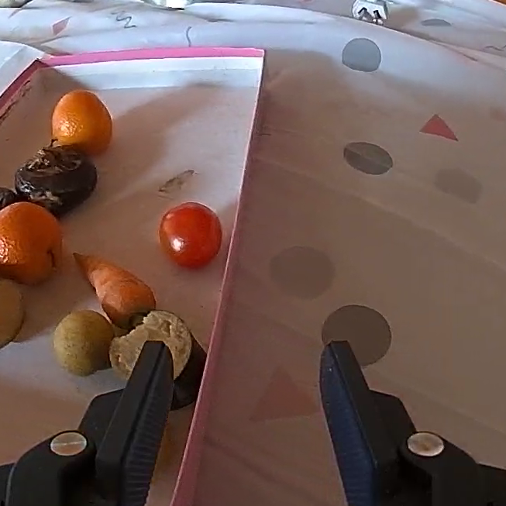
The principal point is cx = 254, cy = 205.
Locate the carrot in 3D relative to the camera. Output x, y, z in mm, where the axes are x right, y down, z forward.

-54, 25, 198

